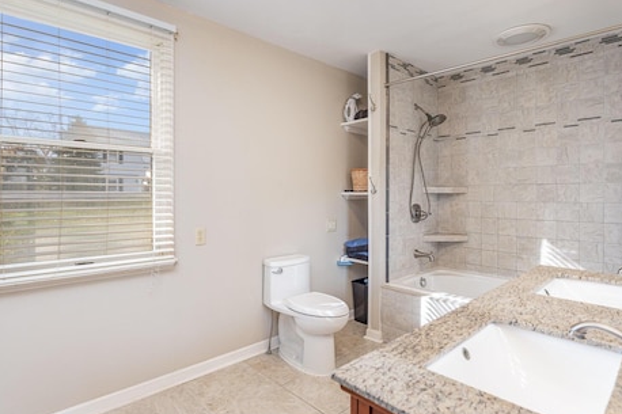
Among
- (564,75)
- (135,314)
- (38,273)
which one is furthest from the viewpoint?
(564,75)

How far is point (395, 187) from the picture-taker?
2.91 m

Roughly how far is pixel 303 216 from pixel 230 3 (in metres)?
1.66

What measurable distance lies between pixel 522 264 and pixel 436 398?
2673 mm

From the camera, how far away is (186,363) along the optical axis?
2290 mm

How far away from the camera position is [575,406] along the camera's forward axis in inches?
36.8

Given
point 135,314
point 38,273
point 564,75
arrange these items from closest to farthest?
point 38,273, point 135,314, point 564,75

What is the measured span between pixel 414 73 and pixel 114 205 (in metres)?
2.76

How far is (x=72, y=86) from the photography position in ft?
6.05

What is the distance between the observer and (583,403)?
3.03ft

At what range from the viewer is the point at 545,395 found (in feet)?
3.25

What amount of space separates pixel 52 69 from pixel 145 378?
182 cm

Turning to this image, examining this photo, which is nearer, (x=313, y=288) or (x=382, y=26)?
(x=382, y=26)

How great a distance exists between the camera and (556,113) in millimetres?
2683

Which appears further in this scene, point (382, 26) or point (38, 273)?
point (382, 26)

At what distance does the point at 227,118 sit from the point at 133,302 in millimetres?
1341

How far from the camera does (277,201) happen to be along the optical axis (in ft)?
9.02

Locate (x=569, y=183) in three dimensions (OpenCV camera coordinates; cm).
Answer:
(212, -19, 263)

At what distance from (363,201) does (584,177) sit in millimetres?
1887

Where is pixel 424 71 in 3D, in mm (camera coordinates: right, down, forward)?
(1137, -1352, 3237)

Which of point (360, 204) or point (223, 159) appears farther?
point (360, 204)

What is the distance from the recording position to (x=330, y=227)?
3.15 meters

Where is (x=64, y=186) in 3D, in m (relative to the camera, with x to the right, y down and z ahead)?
(-1.30, -0.11, 1.84)
